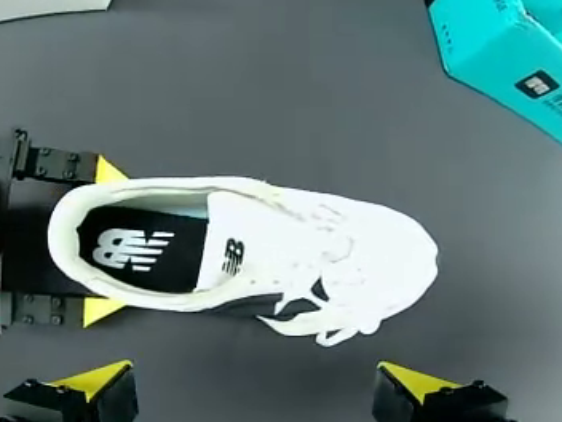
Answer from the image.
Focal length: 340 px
The spot at pixel (x=406, y=7) lies at roughly 0.39 meters from the camera.
The camera sees the spot at pixel (x=503, y=106) at a depth of 0.41 meters.
Judging by eye, the spot at pixel (x=308, y=139) is 0.31 meters from the camera.
The spot at pixel (x=514, y=218) appears at a camera distance of 0.38 meters.
Judging by eye, the spot at pixel (x=75, y=195) is 0.15 meters from the camera.
